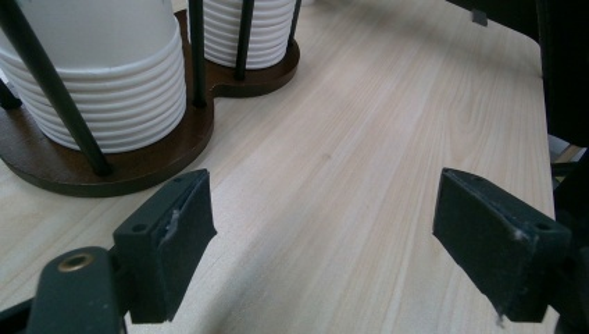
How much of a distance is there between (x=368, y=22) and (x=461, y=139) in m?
0.177

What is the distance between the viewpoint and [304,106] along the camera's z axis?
22.0 centimetres

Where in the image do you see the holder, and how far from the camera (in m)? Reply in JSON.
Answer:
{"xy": [160, 157], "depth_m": 0.153}

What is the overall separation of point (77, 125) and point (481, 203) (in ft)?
0.453

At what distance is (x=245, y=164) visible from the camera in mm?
175

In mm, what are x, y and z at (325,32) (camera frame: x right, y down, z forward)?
(31, -133, 298)

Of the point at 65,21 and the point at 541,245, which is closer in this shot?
the point at 541,245

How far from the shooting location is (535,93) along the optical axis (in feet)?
1.044

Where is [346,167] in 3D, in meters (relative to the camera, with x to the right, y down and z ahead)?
(0.033, 0.000, 0.191)

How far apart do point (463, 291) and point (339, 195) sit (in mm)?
81

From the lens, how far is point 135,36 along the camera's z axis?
11.6 cm

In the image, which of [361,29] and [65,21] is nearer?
[65,21]

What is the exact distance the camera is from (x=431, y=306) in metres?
0.147

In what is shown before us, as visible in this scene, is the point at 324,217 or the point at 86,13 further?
the point at 324,217

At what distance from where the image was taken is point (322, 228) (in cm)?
16.0

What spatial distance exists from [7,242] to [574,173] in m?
0.571

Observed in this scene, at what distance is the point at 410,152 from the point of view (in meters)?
0.215

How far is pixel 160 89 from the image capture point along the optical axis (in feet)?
0.461
